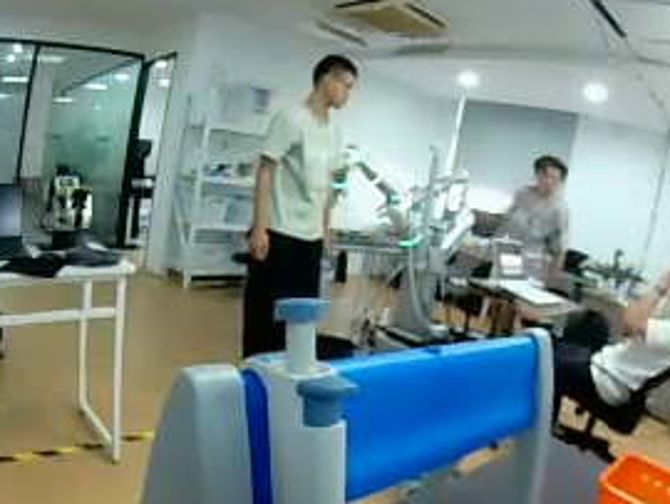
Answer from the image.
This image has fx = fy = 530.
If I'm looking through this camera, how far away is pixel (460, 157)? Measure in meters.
About 6.529 meters

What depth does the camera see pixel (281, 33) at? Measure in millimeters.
About 4898 millimeters

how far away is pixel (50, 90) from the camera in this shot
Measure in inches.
About 190.7 inches

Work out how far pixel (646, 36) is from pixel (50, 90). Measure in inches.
About 210.1 inches

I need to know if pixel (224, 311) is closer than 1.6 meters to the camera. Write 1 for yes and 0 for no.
0

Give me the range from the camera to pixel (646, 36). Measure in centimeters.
About 292.4 centimeters

